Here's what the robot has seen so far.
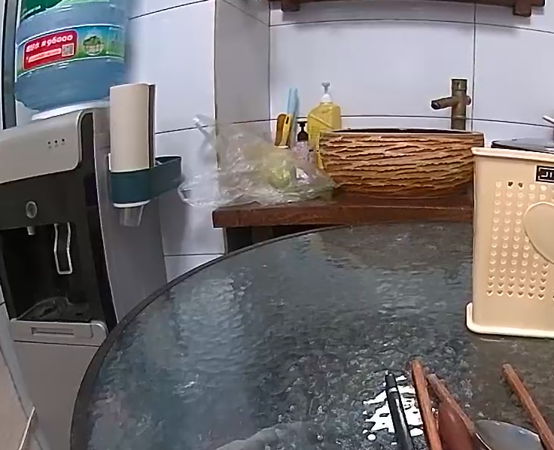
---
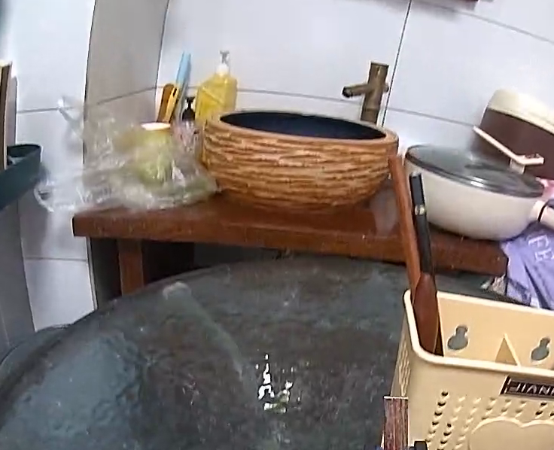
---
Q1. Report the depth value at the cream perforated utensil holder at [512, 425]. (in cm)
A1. 20.7

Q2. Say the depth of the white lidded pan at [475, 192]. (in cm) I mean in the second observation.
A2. 74.5

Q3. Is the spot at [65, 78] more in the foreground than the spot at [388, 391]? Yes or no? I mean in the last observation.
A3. no

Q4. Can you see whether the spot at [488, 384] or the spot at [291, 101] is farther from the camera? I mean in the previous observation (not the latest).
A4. spot at [291, 101]

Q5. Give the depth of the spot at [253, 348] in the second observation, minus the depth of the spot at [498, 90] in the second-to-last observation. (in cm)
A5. -74.2

